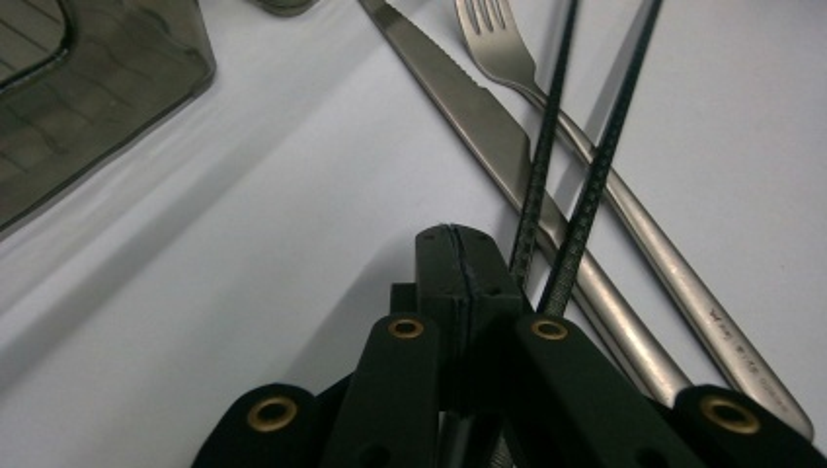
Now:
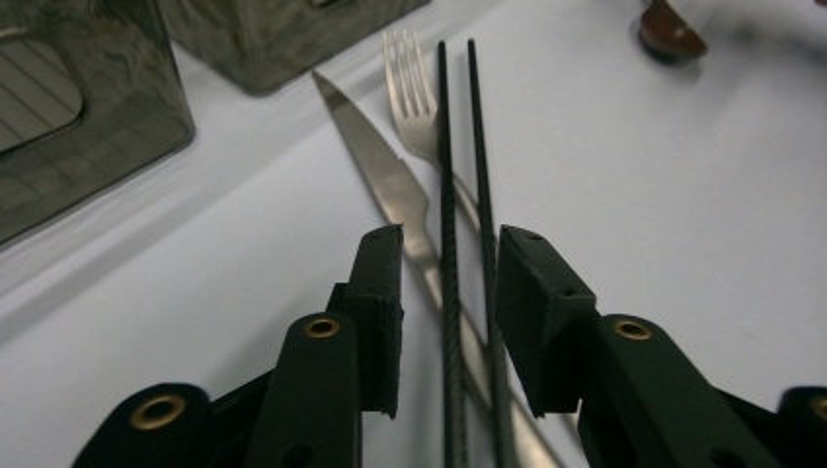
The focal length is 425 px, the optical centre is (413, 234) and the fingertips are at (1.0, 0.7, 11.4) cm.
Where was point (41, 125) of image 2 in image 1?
[4, 68]
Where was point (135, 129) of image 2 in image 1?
[136, 69]
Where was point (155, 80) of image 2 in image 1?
[154, 2]
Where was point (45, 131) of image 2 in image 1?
[10, 75]
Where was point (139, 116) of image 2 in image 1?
[137, 50]
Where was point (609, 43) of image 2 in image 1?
out of view
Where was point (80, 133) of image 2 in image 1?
[63, 77]
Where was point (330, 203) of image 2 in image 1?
[407, 150]
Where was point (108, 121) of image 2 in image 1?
[97, 60]
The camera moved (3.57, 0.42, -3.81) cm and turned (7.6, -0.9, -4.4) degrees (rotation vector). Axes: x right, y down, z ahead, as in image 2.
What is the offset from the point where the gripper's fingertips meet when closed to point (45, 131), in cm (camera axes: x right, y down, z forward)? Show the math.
In image 1: (10, 75)
Lens distortion: small
Corrected for the turn = (10, 75) rotated by (-7.6, 0.9, 4.4) degrees = (50, 110)
Parallax in y = 110 - 131 = -21 px
Pixels from centre = 110 - 234 = -124 px
Depth = (focal length * move down - pixels from centre * move ahead) / parallax = (425 * 0.42 - (-124) * (-3.81)) / (-21) = (178.5 - 472.44) / (-21) = -293.94 / (-21) = 14.0 cm
Right of the camera: about -12.3 cm
Down from the camera: about -3.4 cm
Offset = (right, down, depth) - fingertips = (-12.3, -3.4, 14.0) - (1.0, 0.7, 11.4) = (-13.3, -4.1, 2.6) cm
Between the fingers? no
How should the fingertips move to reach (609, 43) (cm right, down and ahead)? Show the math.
In image 1: out of view, so can't triangulate
Depth: about 28.2 cm
Right of the camera: about 13.1 cm
Down from the camera: about -12.8 cm
Offset = (right, down, depth) - fingertips = (13.1, -12.8, 28.2) - (1.0, 0.7, 11.4) = (12.1, -13.5, 16.8) cm
Between the fingers? no
